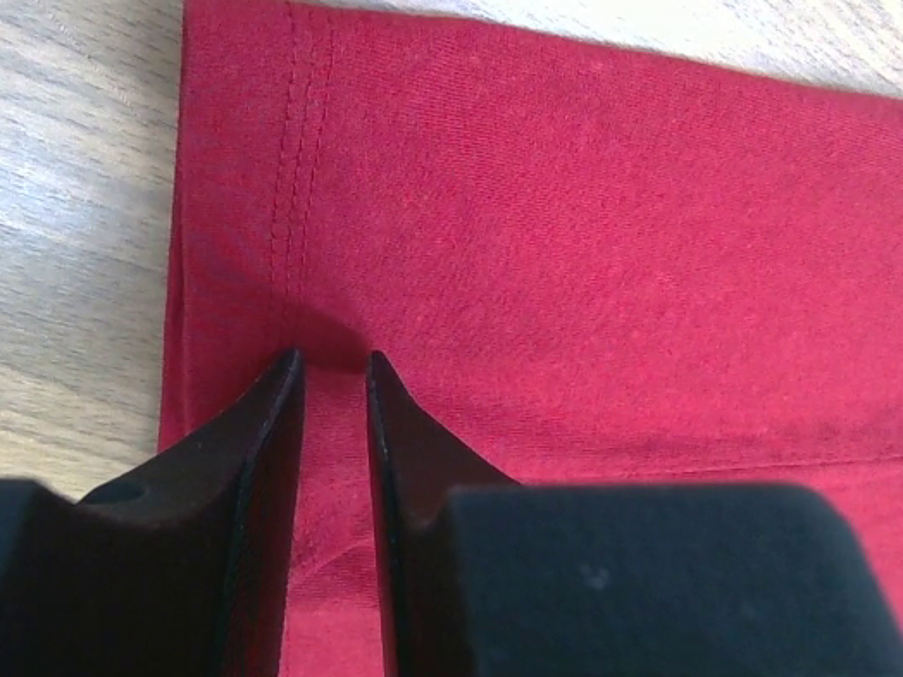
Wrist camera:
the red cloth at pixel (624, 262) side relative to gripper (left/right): Right.
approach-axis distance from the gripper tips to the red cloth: 2.2 centimetres.
